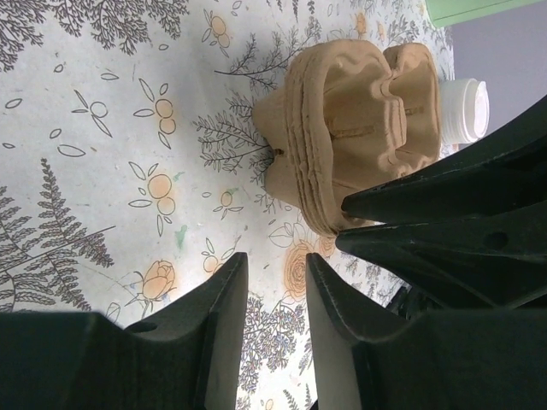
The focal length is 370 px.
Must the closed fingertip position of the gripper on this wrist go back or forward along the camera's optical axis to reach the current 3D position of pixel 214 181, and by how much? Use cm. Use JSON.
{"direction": "forward", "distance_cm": 5.1}

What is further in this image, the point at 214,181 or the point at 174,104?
the point at 214,181

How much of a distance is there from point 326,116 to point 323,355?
0.190 m

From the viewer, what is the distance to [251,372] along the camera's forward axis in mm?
225

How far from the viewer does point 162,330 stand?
69 millimetres

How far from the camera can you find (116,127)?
15.7cm

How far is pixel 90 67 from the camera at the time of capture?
14.8cm

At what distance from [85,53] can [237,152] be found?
90 mm

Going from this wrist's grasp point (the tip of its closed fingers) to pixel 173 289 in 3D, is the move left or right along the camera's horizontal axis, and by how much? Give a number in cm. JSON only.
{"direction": "left", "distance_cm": 5.0}

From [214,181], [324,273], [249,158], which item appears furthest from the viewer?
[249,158]

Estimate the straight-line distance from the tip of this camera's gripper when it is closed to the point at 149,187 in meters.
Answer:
0.068

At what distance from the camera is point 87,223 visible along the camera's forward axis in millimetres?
148

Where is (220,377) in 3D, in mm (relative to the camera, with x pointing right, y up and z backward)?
(-12, -39, -83)

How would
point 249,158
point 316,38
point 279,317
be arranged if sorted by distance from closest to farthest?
point 249,158, point 279,317, point 316,38

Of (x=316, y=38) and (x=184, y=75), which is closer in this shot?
(x=184, y=75)

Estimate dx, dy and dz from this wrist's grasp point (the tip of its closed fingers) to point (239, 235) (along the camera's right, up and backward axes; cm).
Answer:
(-2.1, 0.3, -6.6)

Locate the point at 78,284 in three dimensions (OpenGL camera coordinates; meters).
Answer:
(-0.077, -0.032, -0.145)

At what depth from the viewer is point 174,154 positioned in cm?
18.0

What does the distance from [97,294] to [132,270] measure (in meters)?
0.017

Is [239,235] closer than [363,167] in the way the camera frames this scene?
Yes

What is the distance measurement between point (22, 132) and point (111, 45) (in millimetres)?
52

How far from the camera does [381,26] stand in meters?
0.366

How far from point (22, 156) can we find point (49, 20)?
2.04 inches

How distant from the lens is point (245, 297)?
0.139 m

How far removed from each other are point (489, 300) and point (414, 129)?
0.152 metres

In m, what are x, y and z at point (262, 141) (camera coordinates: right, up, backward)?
(-0.006, 0.039, -0.229)

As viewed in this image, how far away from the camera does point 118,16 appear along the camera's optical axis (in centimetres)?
15.7
